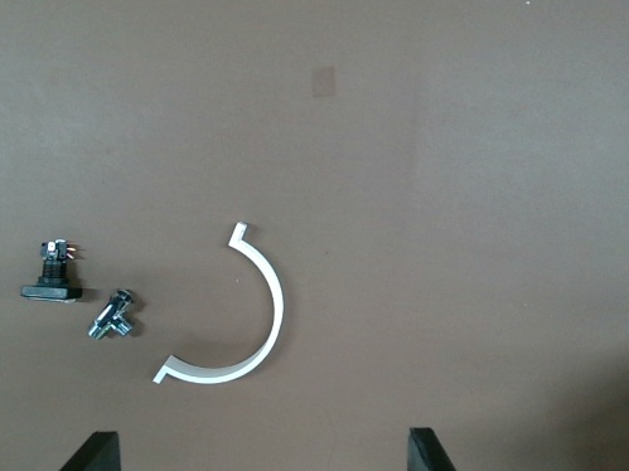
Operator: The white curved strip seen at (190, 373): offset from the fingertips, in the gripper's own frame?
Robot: 0.104 metres left, 0.094 metres down and 0.349 metres forward
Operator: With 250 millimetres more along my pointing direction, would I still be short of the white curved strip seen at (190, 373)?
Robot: yep
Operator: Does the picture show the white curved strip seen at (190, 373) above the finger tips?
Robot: yep
